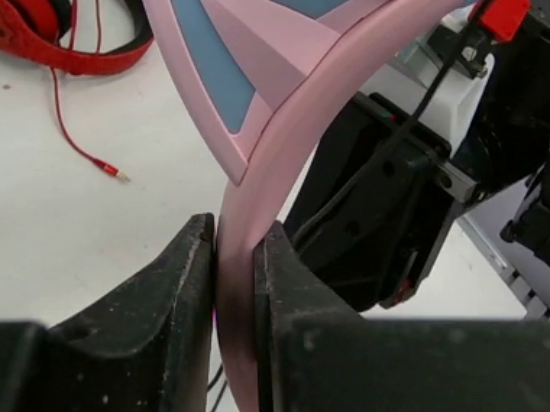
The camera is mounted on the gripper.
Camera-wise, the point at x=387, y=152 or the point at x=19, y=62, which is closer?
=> The point at x=387, y=152
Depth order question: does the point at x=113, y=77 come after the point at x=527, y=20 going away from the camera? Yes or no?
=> Yes
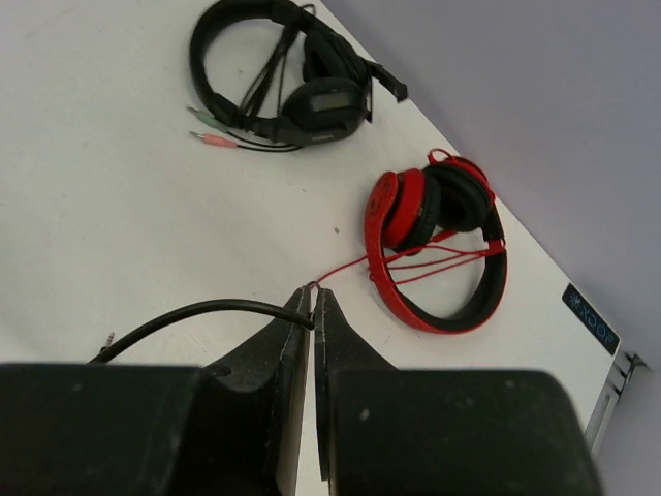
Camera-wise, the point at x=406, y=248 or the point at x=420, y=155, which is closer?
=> The point at x=406, y=248
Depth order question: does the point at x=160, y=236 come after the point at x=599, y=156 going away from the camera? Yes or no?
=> No
